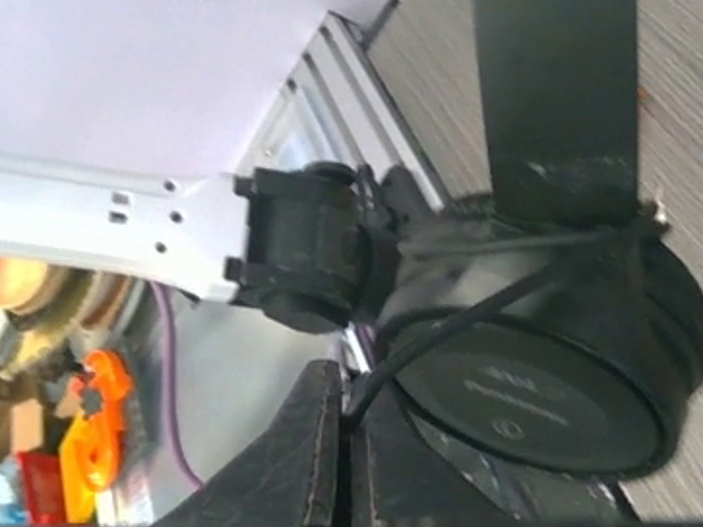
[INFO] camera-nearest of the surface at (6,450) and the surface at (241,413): The surface at (241,413).
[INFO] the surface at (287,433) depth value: 10.7 cm.
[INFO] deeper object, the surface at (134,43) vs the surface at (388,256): The surface at (134,43).
